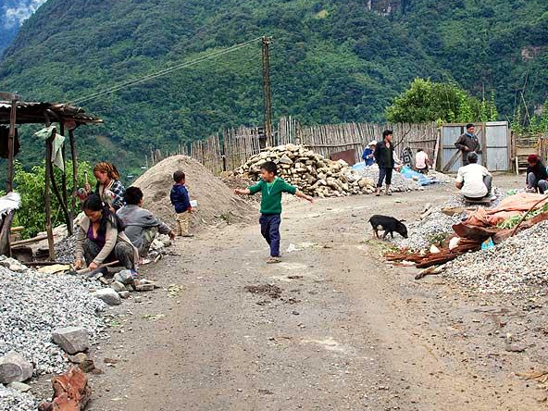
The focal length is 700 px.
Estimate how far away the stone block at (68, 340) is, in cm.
605.5
